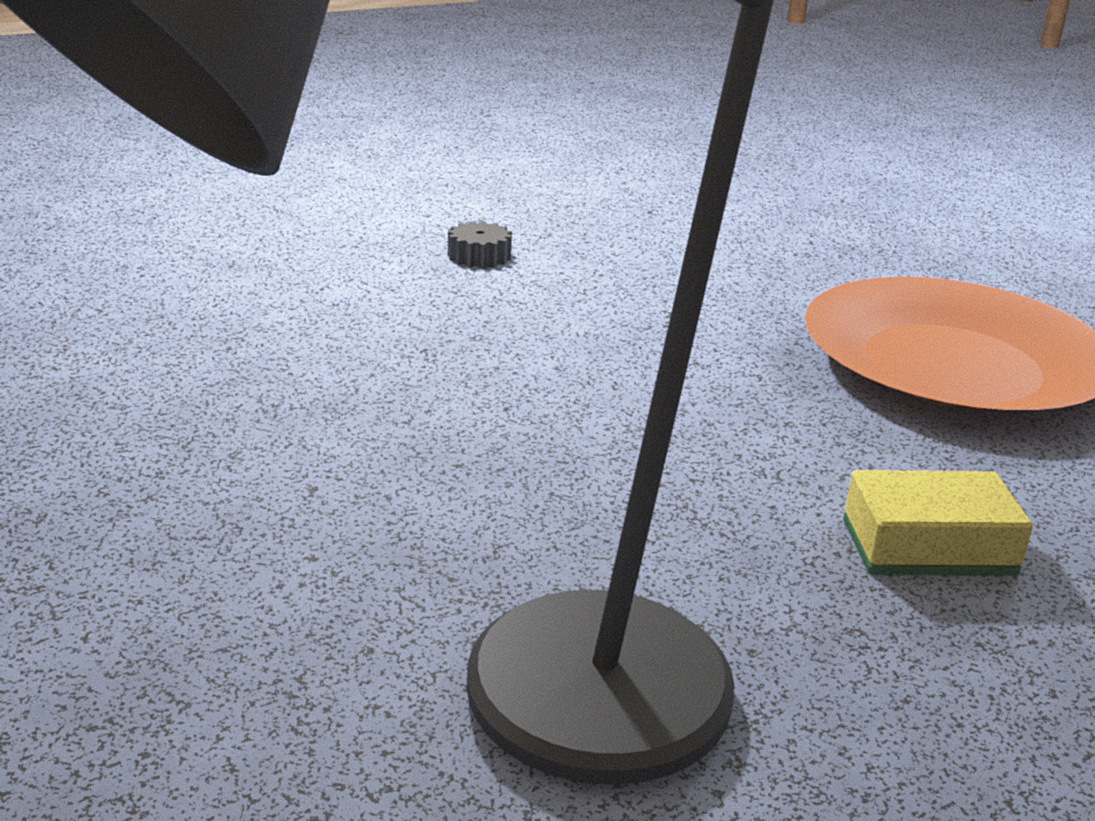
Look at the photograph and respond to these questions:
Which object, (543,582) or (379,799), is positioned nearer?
(379,799)

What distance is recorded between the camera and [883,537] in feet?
2.218

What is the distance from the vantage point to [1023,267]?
110.2cm

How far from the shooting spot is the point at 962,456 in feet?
2.649

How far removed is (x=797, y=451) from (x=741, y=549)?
123 mm

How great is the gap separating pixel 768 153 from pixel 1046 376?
0.533 m

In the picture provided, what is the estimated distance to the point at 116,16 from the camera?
1.108ft

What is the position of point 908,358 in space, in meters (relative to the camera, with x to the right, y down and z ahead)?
(0.263, -0.038, 0.920)

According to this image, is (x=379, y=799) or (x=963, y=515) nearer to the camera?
(x=379, y=799)

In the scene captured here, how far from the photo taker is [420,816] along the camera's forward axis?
52.3 cm

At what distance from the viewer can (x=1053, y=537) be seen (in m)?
0.730

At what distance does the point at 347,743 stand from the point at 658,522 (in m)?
0.240

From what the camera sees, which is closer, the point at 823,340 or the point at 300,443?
the point at 300,443

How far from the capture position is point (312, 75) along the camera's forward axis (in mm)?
1550

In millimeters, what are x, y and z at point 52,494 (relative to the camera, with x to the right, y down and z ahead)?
(-281, 48, 718)

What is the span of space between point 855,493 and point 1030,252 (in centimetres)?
53.3

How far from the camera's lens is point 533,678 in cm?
57.5
